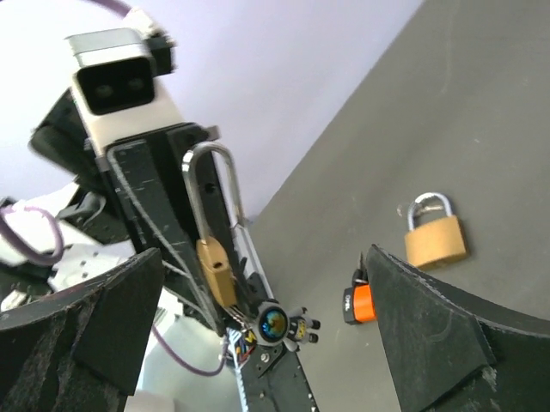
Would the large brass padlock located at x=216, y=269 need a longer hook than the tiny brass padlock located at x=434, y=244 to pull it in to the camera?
No.
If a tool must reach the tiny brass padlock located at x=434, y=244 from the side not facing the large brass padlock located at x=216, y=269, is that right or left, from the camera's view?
Right.
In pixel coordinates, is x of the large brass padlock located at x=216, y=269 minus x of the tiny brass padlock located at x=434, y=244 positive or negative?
Negative.
